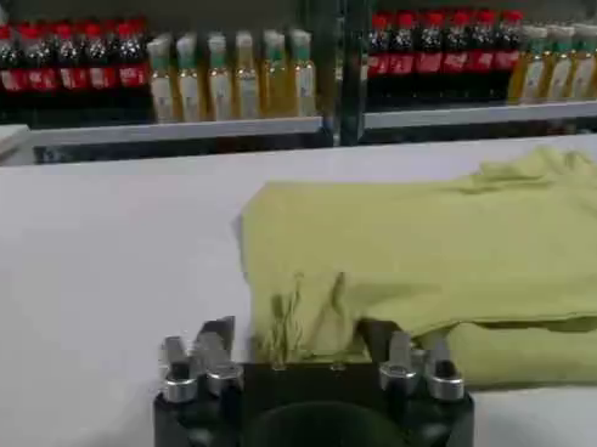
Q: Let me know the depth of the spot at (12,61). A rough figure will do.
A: approximately 91 cm
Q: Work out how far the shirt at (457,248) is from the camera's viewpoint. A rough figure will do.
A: approximately 34 cm
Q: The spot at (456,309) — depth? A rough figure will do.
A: approximately 27 cm
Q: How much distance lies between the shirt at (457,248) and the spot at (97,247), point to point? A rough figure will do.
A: approximately 30 cm
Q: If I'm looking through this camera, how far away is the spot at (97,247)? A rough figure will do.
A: approximately 33 cm
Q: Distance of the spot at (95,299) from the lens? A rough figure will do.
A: approximately 27 cm
